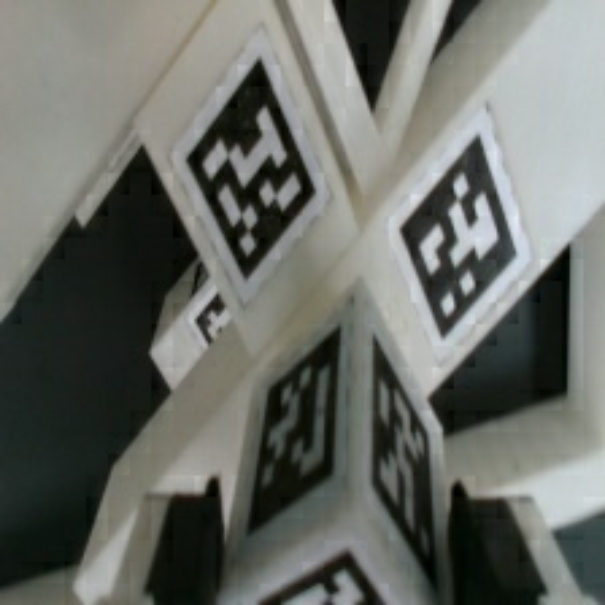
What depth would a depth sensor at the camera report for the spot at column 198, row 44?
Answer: Approximately 8.9cm.
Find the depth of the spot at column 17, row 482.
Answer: It's roughly 21.7cm from the lens.
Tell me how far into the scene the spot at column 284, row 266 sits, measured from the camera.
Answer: 10.0cm or so.
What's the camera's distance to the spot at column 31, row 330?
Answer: I'd say 19.9cm.
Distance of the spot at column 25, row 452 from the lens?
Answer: 21.4cm.
